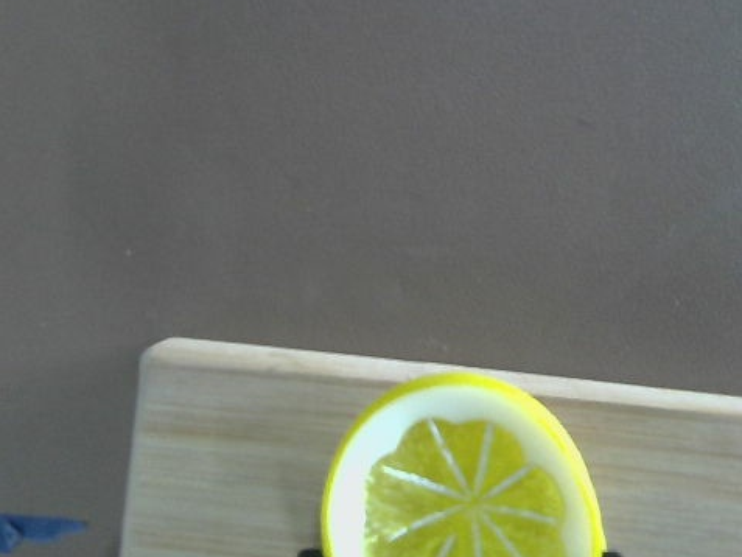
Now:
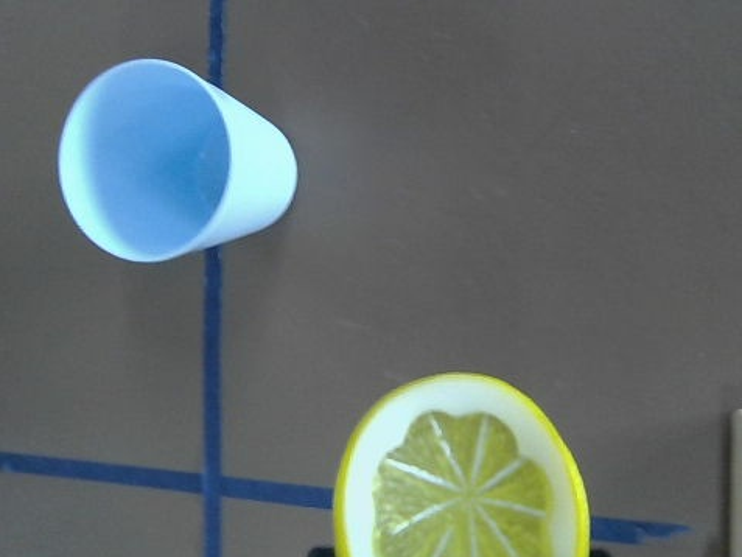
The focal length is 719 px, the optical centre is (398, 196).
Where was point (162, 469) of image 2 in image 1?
out of view
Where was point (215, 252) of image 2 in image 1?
out of view
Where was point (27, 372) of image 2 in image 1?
out of view
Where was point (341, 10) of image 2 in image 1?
out of view
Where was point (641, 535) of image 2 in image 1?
[14, 538]
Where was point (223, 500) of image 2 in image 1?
out of view
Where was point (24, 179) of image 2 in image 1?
out of view
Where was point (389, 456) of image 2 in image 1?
out of view
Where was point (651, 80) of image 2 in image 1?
out of view
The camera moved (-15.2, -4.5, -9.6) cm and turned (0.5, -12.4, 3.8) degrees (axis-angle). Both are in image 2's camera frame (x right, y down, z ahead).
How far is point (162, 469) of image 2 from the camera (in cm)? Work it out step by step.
Match in image 1: out of view, so can't triangulate
Depth ≈ 35.8 cm
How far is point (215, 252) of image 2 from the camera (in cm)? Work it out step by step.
Match in image 1: out of view, so can't triangulate
Depth ≈ 35.6 cm
